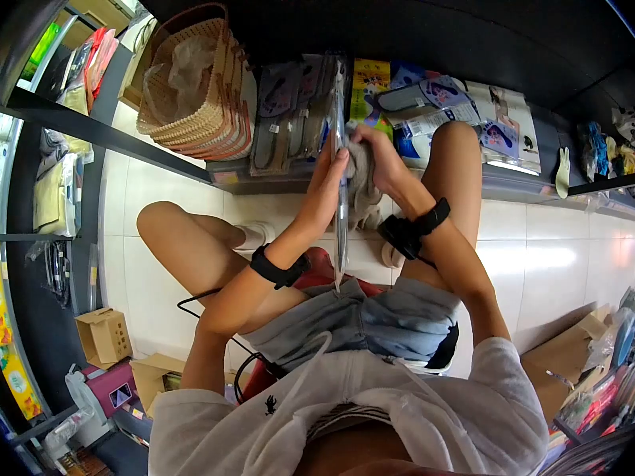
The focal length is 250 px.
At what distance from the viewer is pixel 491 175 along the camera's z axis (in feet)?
1.779

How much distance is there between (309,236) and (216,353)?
0.637 ft

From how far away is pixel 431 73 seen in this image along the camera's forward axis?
49.2cm

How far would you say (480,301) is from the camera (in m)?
0.270

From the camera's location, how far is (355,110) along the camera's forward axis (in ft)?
1.639

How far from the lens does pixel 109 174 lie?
0.893m

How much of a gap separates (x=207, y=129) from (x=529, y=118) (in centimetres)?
87.1

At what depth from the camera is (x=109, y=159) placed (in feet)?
2.924

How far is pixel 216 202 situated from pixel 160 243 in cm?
58.6

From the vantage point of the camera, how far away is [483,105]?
0.484m

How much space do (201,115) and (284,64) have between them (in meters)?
0.333

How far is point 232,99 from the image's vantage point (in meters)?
0.390

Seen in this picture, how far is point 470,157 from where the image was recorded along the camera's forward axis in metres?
0.316

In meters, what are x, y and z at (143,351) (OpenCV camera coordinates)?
(-0.857, 0.565, 0.883)

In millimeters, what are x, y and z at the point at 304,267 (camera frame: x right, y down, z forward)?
(-20, 44, 361)

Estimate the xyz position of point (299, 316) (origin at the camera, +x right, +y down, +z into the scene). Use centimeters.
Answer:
(-2.8, 12.6, 38.0)

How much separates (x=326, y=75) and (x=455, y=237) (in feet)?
1.509
